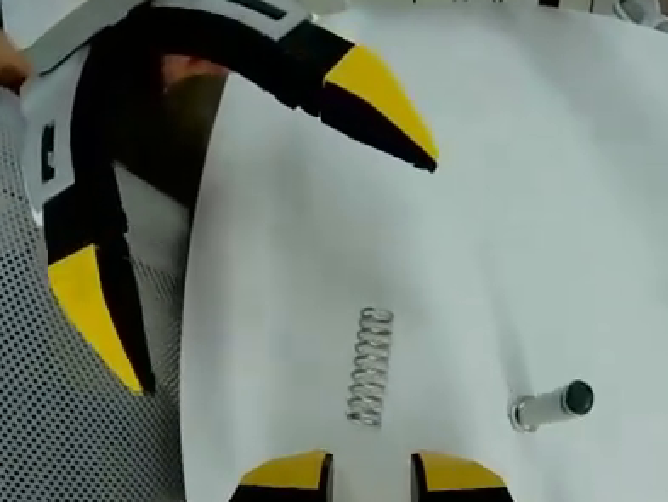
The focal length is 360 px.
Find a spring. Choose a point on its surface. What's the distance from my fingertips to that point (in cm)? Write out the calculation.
Where the fingertips would meet: pixel (371, 460), depth ≈ 12.5 cm
Spring: pixel (369, 365), depth ≈ 16.5 cm
Forward = object depth - fingertip depth = 16.5 - 12.5 = 4.0 cm
Right of the fingertips ≈ 0.0 cm
Down from the fingertips ≈ -3.0 cm
Distance = sqrt(forward^2 + right^2 + down^2) = sqrt(4.0^2 + 0.0^2 + (-3.0)^2) = 5.0 cm
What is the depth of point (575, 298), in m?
0.164
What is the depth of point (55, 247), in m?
0.080
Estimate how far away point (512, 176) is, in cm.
20.0
